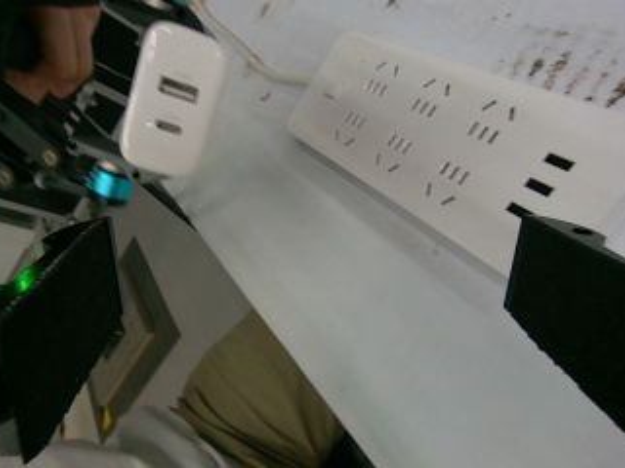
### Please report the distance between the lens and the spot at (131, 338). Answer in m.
1.751 metres.

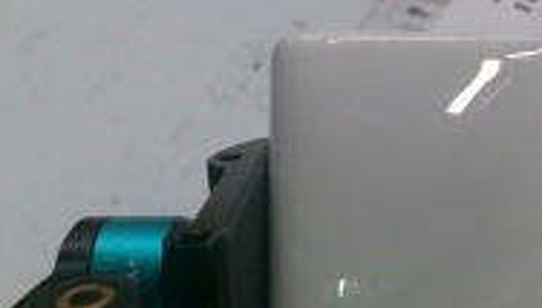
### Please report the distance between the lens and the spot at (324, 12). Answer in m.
0.334 metres.

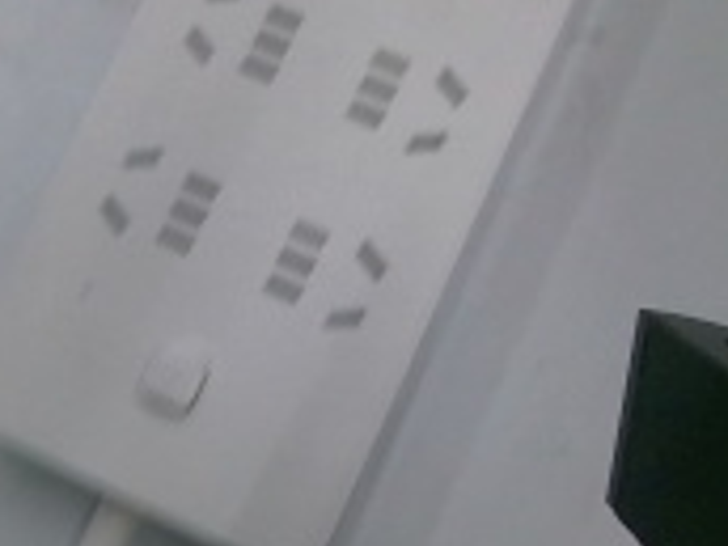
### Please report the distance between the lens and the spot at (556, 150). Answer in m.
0.237 metres.

